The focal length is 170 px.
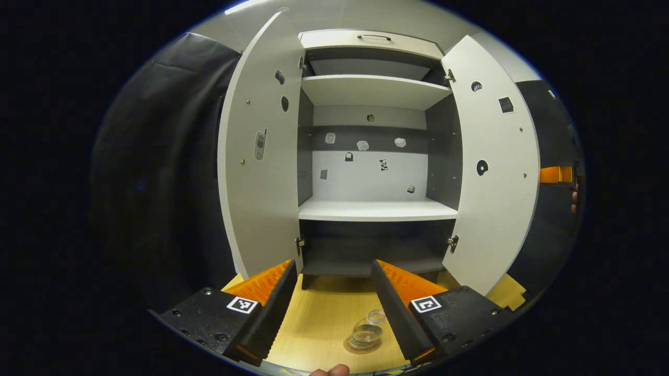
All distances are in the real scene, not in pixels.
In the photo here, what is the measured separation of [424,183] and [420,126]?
0.919 ft

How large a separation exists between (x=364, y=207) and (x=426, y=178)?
13.53 inches

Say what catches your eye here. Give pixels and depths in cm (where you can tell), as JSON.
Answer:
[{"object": "clear glass bottle", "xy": [365, 332]}, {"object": "cabinet", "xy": [376, 209], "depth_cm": 49.6}, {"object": "round brown coaster", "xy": [349, 348]}]

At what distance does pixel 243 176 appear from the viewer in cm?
18.8

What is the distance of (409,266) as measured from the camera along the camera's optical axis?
42.2 cm

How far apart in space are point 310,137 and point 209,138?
46.8 centimetres

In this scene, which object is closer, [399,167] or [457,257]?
[457,257]

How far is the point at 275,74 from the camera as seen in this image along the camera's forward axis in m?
0.226

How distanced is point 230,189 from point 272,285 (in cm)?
12.8

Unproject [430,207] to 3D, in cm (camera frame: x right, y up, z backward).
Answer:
(30.8, -6.0, -46.9)

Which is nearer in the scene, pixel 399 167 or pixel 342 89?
pixel 342 89

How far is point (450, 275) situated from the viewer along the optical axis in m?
0.458

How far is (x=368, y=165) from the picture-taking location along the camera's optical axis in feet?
2.122

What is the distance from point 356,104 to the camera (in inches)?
24.04

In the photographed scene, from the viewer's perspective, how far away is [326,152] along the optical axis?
653mm

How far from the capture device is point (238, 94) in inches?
5.98

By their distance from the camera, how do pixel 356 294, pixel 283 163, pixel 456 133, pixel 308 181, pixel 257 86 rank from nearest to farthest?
pixel 257 86, pixel 283 163, pixel 456 133, pixel 356 294, pixel 308 181

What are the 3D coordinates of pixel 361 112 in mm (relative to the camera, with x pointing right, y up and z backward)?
(116, 368, -620)
